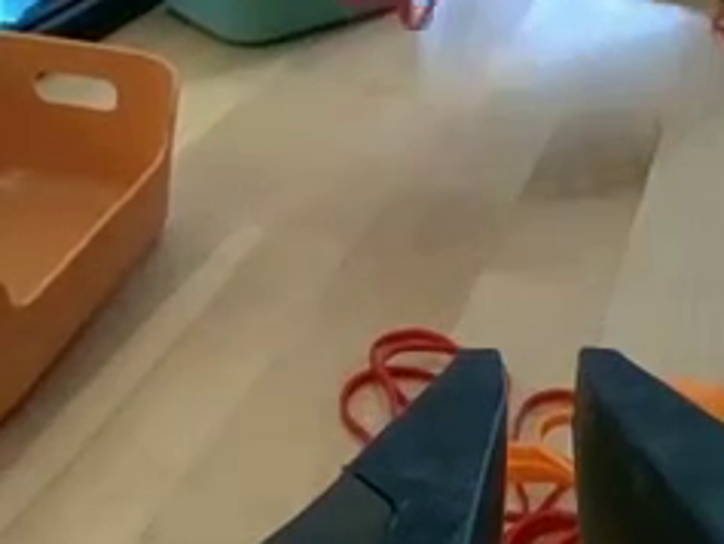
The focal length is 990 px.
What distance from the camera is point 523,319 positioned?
332mm

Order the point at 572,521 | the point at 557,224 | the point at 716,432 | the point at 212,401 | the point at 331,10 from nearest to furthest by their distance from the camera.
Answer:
the point at 716,432
the point at 572,521
the point at 212,401
the point at 557,224
the point at 331,10

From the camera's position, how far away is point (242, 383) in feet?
1.00

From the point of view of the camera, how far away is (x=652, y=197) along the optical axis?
1.302ft

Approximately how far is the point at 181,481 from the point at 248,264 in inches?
3.98

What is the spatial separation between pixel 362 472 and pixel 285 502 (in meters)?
0.20

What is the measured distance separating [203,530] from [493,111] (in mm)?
263

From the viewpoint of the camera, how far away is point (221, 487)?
0.27 m

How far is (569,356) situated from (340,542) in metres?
0.26

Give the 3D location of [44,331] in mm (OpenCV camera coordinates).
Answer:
(-88, 16, 286)

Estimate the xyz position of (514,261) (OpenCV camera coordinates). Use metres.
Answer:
(0.056, -0.004, 0.359)

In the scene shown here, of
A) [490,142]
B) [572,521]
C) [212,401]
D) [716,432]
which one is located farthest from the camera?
[490,142]

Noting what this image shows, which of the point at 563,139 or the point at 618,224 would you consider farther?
the point at 563,139

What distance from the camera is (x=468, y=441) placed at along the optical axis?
81mm

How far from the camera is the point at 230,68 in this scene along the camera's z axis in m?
0.49

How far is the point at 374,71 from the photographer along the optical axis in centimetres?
48.8

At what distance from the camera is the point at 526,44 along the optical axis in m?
0.52

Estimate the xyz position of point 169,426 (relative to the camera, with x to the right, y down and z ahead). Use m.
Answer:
(-0.054, 0.043, 0.289)

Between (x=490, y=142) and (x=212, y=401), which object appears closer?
(x=212, y=401)

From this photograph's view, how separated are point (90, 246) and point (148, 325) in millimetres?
39

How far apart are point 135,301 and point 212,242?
0.04 m

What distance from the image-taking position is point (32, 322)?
0.909ft

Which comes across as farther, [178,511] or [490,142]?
[490,142]
